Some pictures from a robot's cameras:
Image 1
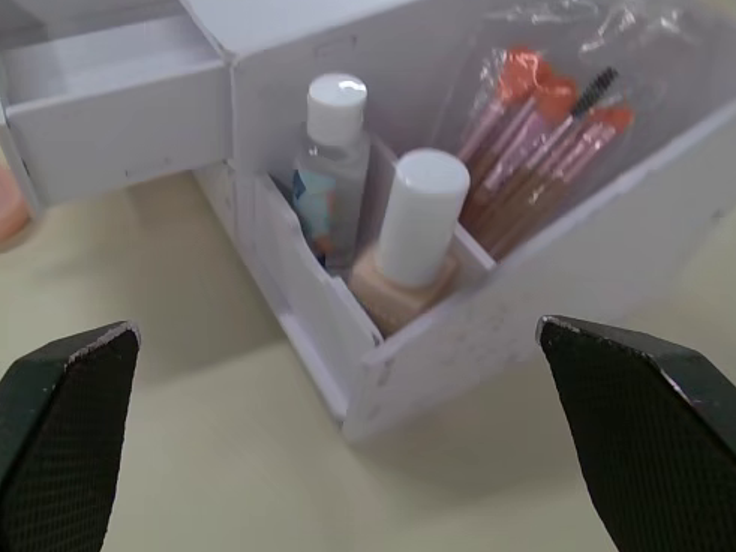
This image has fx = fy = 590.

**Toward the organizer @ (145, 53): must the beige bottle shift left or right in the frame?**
left

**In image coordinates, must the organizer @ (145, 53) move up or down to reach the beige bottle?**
down

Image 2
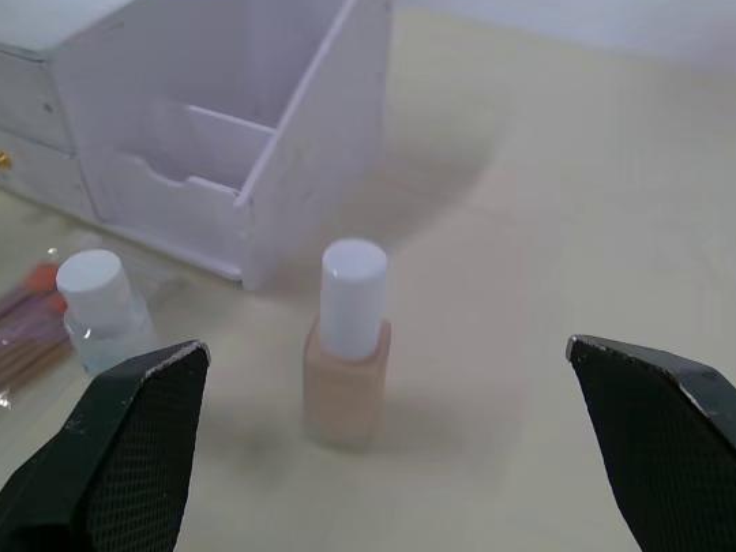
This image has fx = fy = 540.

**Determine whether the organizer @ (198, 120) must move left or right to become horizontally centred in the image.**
right

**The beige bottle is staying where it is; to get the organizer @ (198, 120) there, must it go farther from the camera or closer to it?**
closer

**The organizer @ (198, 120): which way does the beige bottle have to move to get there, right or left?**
left

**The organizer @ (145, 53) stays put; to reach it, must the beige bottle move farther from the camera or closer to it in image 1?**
farther

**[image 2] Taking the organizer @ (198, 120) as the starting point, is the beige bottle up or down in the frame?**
down

